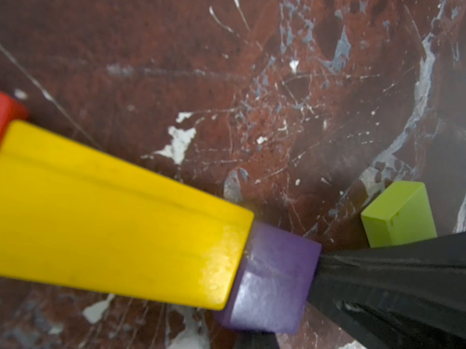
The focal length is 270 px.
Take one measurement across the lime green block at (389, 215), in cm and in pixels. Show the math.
Actual size ~ 3.3 cm
Endpoints: (362, 222), (430, 206)
Size in the image = sqrt((430 - 362)**2 + (222 - 206)**2) = 70 px
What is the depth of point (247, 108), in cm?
9.2
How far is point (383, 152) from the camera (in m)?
0.129
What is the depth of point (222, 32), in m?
0.086
